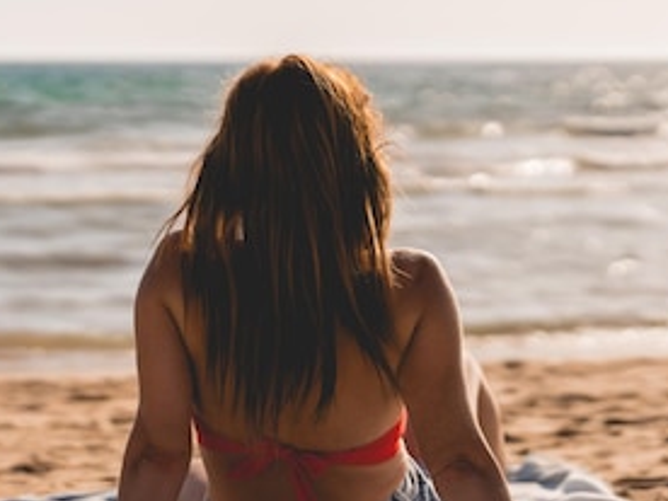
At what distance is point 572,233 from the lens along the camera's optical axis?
14.4m

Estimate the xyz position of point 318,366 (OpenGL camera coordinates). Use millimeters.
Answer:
(-33, -250, -3468)

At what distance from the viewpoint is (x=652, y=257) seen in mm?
12815

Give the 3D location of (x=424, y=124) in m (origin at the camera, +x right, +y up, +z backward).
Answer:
(1.71, 2.38, -30.20)

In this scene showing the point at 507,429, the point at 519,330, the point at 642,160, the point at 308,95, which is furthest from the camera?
the point at 642,160

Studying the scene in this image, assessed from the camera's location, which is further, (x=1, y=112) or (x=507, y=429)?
(x=1, y=112)

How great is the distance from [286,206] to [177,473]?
63 centimetres

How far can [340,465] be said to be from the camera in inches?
143

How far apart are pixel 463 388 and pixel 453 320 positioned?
15 centimetres

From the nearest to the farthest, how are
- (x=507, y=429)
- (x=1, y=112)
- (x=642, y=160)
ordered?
(x=507, y=429)
(x=642, y=160)
(x=1, y=112)

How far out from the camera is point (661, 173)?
2111 centimetres

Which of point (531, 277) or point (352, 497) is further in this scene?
point (531, 277)

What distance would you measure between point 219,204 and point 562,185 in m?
16.1

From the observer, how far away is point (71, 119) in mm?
29410

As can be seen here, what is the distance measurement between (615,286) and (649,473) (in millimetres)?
5682

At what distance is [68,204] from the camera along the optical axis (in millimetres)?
16127

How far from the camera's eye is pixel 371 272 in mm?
3439

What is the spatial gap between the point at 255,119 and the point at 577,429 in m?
3.95

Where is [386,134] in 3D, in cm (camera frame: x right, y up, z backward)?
(12, 26, -356)

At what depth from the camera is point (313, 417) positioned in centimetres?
356

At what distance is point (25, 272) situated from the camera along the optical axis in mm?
11962

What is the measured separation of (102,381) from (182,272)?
5.08 m
